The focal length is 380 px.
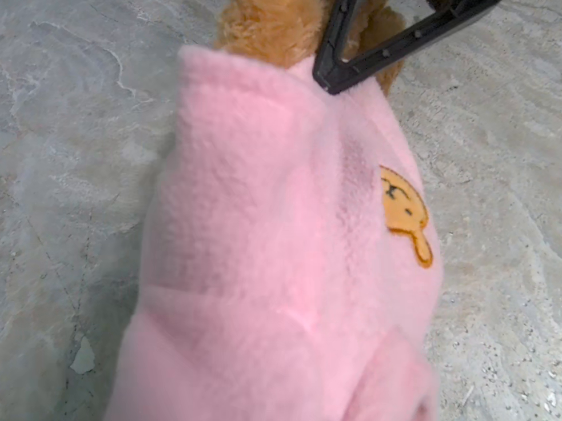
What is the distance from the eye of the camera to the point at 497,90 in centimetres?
27.9

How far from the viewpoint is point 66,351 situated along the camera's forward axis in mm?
256

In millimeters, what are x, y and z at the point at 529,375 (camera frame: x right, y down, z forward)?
(135, 84, 198)

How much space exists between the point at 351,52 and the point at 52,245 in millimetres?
245

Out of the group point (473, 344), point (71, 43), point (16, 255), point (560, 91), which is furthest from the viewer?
point (71, 43)

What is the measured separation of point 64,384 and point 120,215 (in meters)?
0.11

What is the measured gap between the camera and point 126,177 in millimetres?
307

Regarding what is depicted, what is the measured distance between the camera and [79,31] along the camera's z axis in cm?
39.8

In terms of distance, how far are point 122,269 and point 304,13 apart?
7.80 inches

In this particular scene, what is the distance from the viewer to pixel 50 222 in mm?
302

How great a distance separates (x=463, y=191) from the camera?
0.25 meters

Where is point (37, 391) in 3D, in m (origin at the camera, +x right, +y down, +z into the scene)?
(-0.147, 0.103, 0.249)

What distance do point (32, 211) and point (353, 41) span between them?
267 millimetres

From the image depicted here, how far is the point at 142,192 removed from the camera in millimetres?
298

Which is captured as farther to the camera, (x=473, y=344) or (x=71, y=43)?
(x=71, y=43)

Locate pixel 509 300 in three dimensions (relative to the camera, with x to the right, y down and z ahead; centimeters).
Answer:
(13.5, 5.0, 21.6)

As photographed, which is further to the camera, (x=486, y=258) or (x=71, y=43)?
(x=71, y=43)

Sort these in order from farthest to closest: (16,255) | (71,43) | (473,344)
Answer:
(71,43)
(16,255)
(473,344)

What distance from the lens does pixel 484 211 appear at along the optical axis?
24.1cm

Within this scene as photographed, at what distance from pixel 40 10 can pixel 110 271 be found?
0.31 metres

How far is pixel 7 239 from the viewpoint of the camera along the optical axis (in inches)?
11.93

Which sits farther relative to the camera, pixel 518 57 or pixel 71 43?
pixel 71 43

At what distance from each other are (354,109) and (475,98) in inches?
6.13
